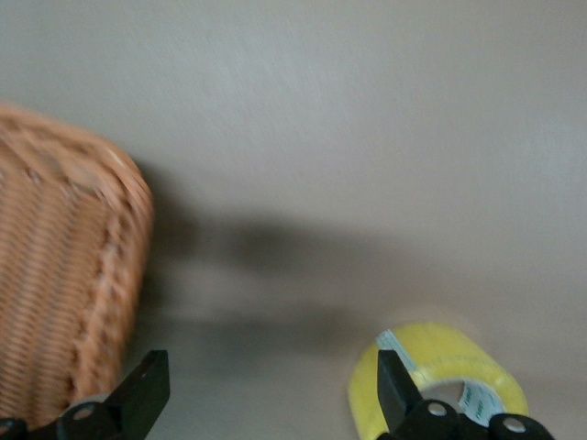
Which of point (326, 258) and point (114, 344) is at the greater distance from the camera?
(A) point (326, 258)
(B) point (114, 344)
(A) point (326, 258)
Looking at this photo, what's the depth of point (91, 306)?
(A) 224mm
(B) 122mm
(A) 224mm
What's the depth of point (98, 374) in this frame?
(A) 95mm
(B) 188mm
(B) 188mm
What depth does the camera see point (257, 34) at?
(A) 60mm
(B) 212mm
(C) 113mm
(B) 212mm
